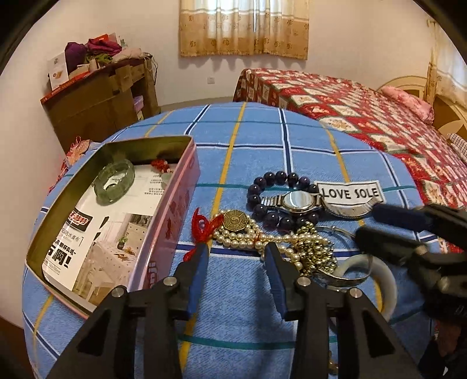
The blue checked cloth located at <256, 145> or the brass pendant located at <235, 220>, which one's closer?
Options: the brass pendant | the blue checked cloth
the brass pendant
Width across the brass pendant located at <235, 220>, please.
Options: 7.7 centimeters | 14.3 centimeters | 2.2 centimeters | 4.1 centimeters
2.2 centimeters
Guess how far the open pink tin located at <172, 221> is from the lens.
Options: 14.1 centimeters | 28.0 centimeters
14.1 centimeters
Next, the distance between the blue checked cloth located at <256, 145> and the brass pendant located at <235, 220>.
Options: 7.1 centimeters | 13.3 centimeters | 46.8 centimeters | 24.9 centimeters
13.3 centimeters
